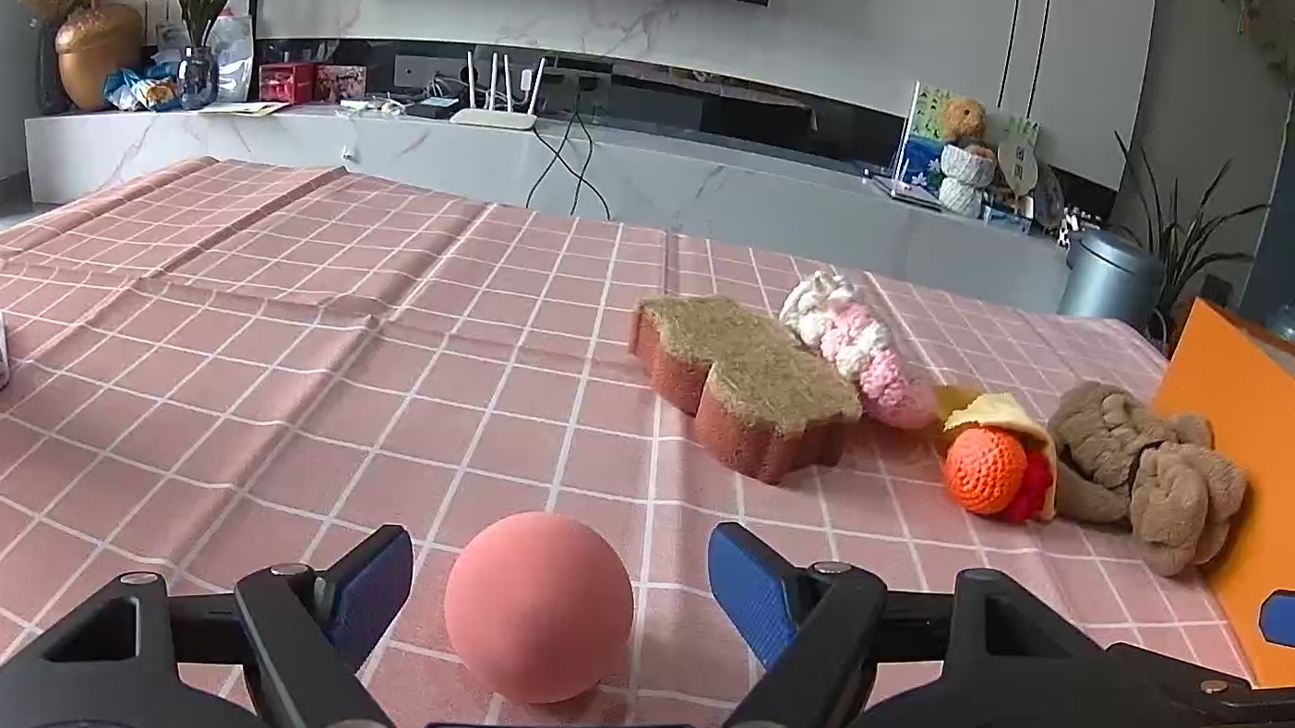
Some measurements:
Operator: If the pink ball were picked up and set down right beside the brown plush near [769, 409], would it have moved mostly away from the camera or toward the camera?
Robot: away from the camera
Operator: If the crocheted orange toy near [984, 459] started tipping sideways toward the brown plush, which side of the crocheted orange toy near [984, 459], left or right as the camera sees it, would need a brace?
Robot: left
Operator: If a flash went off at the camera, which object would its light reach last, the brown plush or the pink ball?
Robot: the brown plush
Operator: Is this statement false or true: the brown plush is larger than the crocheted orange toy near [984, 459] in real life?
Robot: true
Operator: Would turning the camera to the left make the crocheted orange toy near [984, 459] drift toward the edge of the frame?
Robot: yes
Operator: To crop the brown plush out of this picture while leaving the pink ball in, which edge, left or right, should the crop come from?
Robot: right
